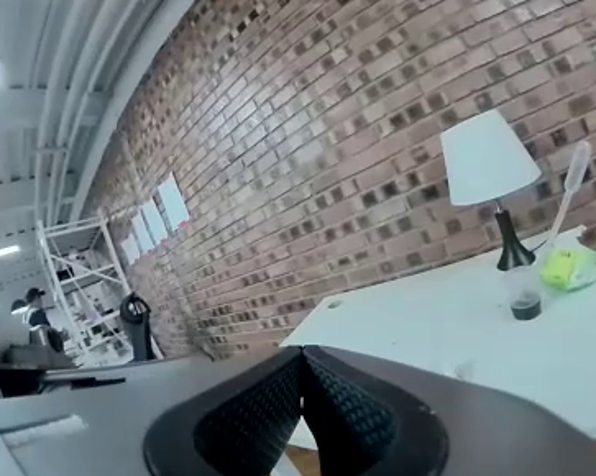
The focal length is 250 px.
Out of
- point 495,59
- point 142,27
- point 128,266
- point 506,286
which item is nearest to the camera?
point 506,286

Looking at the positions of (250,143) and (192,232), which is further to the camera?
(192,232)

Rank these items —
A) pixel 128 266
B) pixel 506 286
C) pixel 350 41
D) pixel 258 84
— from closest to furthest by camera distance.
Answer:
pixel 506 286 < pixel 350 41 < pixel 258 84 < pixel 128 266

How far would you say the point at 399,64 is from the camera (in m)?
0.620

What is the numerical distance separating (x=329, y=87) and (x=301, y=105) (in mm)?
121

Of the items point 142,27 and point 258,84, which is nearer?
point 258,84

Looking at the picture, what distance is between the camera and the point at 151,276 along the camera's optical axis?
5.769ft

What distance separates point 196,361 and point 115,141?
2.229 metres

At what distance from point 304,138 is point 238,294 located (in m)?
0.830

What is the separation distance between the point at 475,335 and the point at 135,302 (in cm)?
152.8

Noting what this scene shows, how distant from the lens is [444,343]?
39.0 centimetres

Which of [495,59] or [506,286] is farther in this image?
[495,59]

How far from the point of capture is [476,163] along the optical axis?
42.3 centimetres

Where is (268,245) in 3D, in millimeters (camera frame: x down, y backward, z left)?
(32, -1060, 127)

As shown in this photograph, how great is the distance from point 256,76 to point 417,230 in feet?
2.781

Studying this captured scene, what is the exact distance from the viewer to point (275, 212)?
99.7cm

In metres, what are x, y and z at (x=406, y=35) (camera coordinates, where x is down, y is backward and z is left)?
(-0.616, -0.581, -0.331)

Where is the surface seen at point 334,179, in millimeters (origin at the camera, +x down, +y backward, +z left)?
(-201, -832, -125)

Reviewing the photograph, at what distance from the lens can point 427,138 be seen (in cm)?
64.6

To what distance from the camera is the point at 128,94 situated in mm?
1411

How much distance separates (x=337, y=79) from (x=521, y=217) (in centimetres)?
71.7

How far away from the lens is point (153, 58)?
3.936 feet

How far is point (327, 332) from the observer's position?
661 millimetres
